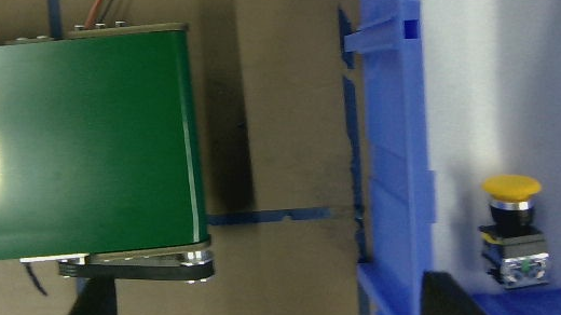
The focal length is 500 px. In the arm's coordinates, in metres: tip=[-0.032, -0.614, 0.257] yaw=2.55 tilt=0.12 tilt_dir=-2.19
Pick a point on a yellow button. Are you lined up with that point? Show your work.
Yellow button: at (508, 188)
Spot straight below the gripper: (244, 177)
Gap right in the picture ≈ 0.191 m
Gap up in the picture ≈ -0.005 m
Picture right, in the arm's axes = (cos(yaw), sin(yaw)) = (cos(2.55), sin(2.55)) = (-0.830, 0.558)
Picture up, in the arm's axes = (-sin(yaw), cos(yaw)) = (-0.558, -0.830)
Move = gap right * picture right + gap up * picture up = 0.191 * (-0.830, 0.558) + (-0.005) * (-0.558, -0.830) = (-0.156, 0.111) m
New position = tip + move = (-0.032, -0.614) + (-0.156, 0.111) = (-0.188, -0.503) m
Length of the move = sqrt((-0.156)^2 + 0.111^2) = 0.191 m
Lined up (within 0.02 m)? 0.191 >= 0.02, so no
